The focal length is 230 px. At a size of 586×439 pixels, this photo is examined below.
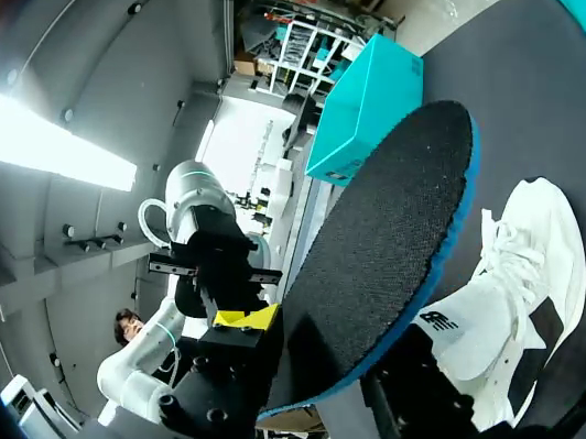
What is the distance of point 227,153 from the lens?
461.9 centimetres

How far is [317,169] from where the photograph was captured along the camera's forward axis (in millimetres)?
625

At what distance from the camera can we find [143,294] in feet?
14.36

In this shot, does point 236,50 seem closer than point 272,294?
No

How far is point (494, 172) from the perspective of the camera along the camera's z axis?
209 mm

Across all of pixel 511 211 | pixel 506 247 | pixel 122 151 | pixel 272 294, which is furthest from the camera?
pixel 122 151

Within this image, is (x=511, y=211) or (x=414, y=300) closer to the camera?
(x=414, y=300)

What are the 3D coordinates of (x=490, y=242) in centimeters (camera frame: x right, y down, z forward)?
(15.0, 1.8, 12.9)

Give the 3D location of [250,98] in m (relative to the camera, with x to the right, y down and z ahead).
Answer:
(-0.993, -2.670, 4.589)

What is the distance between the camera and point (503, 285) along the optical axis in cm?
10.3

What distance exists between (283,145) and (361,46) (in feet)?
8.49

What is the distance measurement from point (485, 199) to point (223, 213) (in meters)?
0.33

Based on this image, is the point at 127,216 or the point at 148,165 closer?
the point at 127,216

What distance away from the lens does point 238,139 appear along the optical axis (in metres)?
4.63

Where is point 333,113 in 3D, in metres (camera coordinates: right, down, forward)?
(0.130, -0.361, 0.724)

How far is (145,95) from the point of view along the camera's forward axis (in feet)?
9.32

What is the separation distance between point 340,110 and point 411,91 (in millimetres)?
369

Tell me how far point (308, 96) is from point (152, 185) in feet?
11.79

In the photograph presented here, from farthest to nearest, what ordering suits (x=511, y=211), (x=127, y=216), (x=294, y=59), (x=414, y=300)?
(x=127, y=216)
(x=294, y=59)
(x=511, y=211)
(x=414, y=300)

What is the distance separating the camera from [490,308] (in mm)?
97

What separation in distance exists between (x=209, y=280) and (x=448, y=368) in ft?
0.60

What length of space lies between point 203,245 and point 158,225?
5107 millimetres

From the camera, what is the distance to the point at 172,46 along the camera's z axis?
2793 mm
